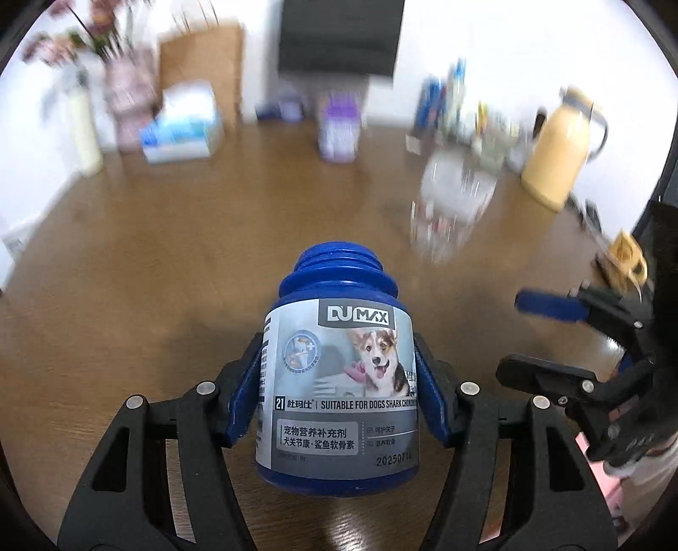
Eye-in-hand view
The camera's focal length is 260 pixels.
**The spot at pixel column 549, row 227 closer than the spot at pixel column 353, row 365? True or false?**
false

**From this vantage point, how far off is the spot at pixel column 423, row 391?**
about 8.1 cm

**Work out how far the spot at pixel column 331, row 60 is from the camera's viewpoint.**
about 40.6 cm

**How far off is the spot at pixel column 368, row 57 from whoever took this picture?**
about 40.7 cm

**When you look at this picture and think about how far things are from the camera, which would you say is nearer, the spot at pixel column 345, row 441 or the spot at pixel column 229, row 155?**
the spot at pixel column 345, row 441

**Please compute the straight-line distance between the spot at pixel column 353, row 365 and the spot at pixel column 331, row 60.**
about 56.5 cm

